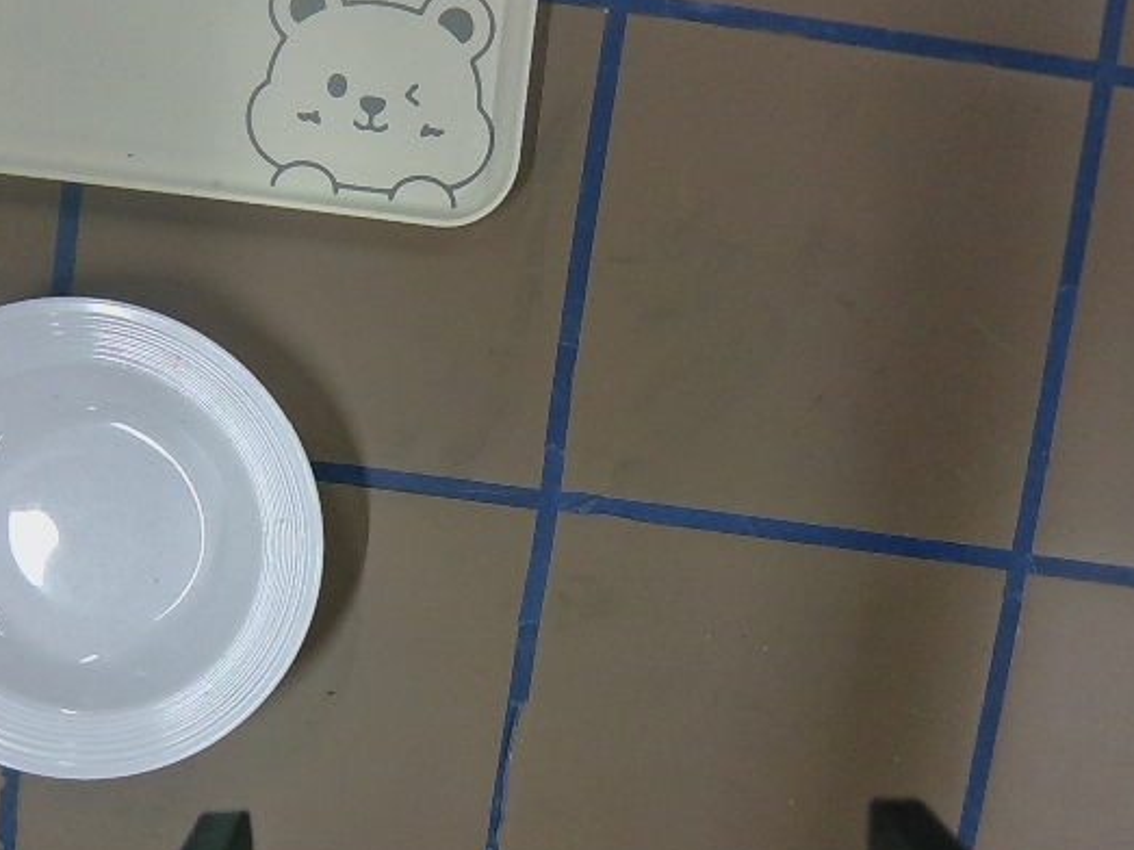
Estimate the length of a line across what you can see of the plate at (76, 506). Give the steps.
Actual size ≈ 22.3 cm
Edge pixels: (78, 300), (78, 777)
Size in pixels = 777 − 300 = 477 px
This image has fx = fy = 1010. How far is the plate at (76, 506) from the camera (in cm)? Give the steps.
Depth = focal length × actual size ÷ size in pixels = 1010 × 22.3 ÷ 477 = 47.2 cm
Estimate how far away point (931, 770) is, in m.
0.51
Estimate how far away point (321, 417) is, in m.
0.49
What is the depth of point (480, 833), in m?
0.51
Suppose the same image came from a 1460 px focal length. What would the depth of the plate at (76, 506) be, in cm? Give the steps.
Depth = focal length × actual size ÷ size in pixels = 1460 × 22.3 ÷ 477 = 68.3 cm
